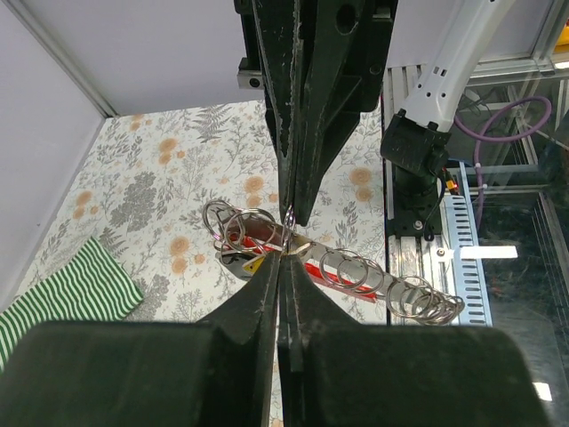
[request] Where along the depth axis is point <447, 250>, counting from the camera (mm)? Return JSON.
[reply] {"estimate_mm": 518}
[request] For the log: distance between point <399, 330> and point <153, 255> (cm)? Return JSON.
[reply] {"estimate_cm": 66.5}
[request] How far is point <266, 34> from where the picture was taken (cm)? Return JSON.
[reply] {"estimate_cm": 13.3}
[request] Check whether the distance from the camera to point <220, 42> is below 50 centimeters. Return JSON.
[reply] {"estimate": false}
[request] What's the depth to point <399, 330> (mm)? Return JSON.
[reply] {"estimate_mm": 33}
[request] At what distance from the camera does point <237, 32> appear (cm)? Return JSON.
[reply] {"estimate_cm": 72.4}
